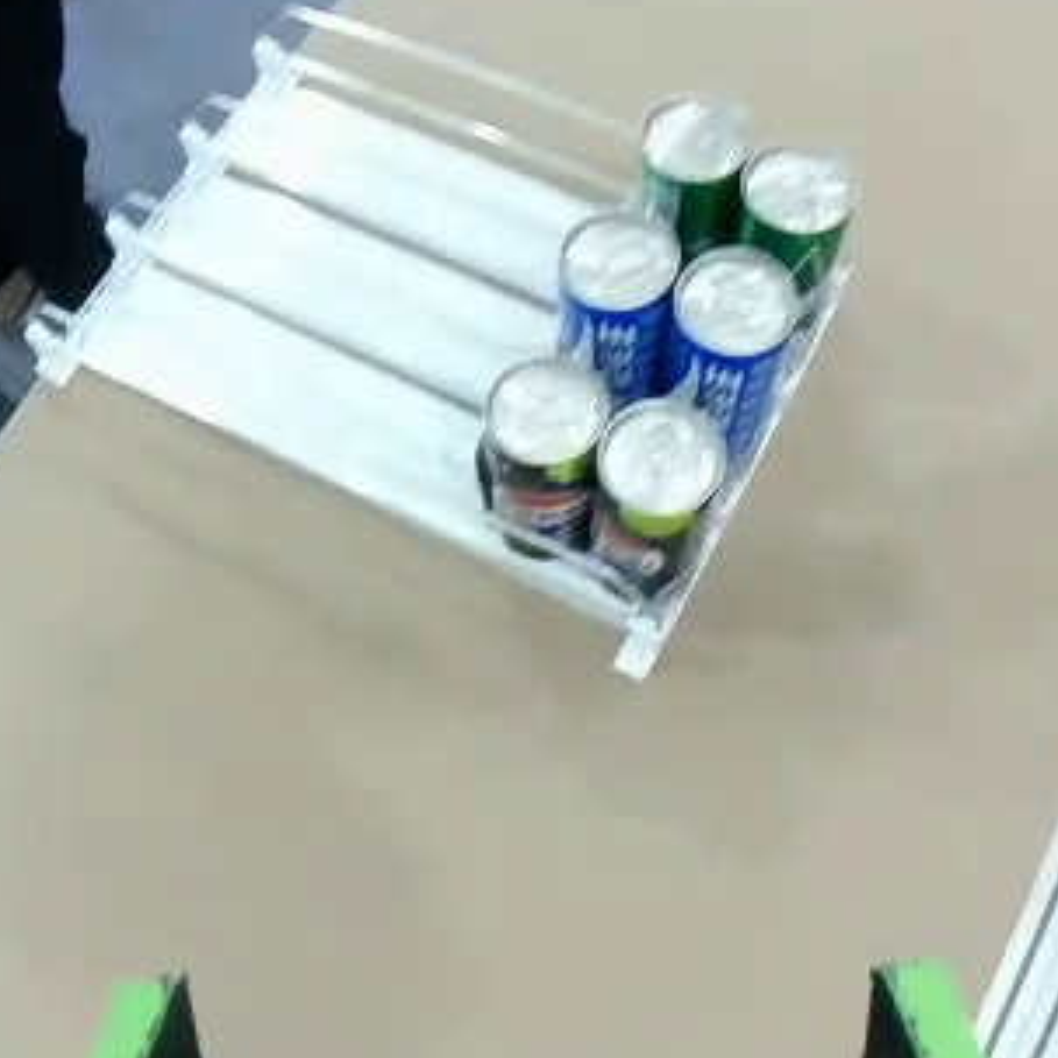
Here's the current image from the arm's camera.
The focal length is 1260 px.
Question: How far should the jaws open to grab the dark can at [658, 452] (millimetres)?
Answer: 45

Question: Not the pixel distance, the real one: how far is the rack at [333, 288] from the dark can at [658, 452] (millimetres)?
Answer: 260

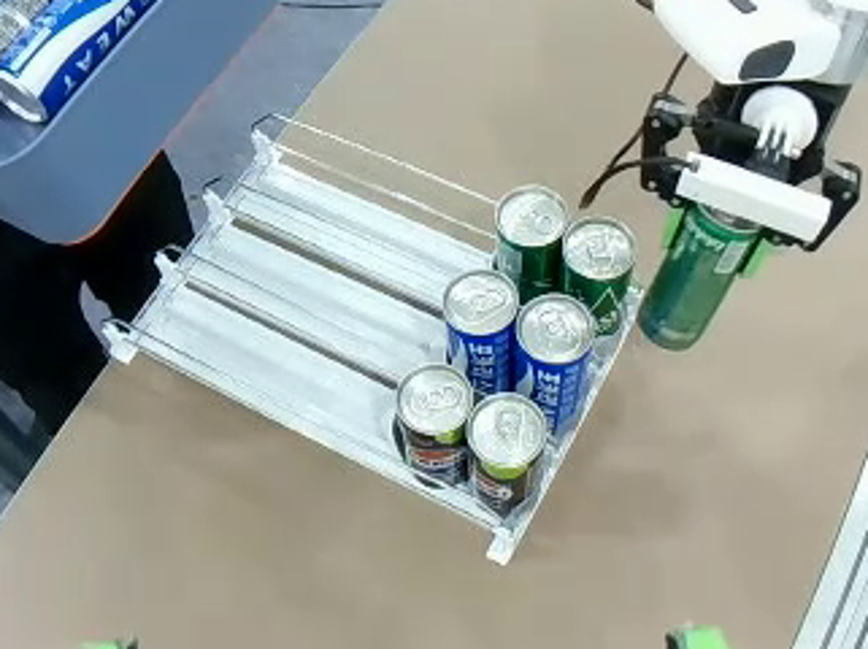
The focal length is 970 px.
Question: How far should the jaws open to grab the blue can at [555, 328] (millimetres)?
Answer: 45

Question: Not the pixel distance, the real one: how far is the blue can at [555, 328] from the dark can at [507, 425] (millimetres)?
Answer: 72

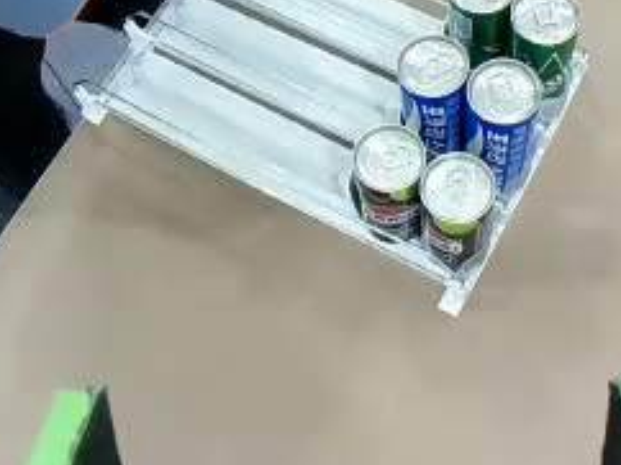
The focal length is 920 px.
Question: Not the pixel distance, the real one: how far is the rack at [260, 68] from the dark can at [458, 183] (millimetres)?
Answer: 263

